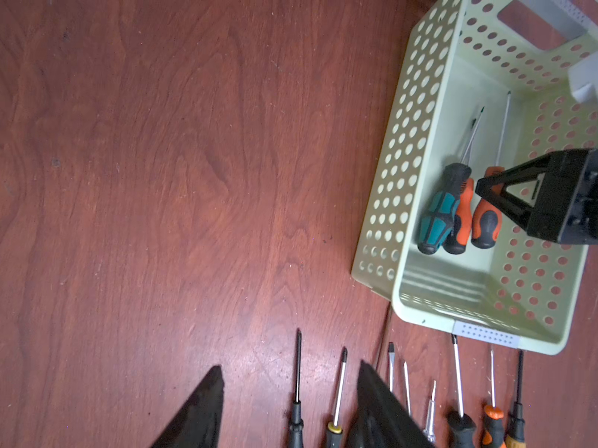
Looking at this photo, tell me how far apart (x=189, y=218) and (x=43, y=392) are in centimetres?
17.1

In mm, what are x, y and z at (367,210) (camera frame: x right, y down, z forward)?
(72, -13, 268)

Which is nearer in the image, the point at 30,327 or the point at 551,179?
the point at 30,327

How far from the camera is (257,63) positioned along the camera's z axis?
242 millimetres

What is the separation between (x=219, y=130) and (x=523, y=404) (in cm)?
51.1

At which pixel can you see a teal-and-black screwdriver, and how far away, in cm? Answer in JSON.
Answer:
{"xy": [438, 217], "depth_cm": 26.8}

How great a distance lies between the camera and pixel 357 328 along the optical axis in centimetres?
27.4

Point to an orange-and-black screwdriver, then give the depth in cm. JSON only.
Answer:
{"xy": [465, 205], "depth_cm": 28.7}

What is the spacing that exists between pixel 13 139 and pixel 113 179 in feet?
0.23

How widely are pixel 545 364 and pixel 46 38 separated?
0.66 metres

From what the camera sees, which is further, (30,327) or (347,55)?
(347,55)

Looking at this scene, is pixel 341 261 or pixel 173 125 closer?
pixel 173 125

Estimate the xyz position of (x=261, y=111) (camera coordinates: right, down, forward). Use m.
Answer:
(-0.037, -0.102, 0.243)

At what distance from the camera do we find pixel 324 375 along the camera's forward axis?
26.5 cm

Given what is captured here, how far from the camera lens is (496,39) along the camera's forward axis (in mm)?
275

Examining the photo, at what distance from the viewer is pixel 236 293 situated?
23.7 cm

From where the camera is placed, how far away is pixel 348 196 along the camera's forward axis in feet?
0.89

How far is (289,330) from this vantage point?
25.2cm

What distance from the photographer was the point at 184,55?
0.22m
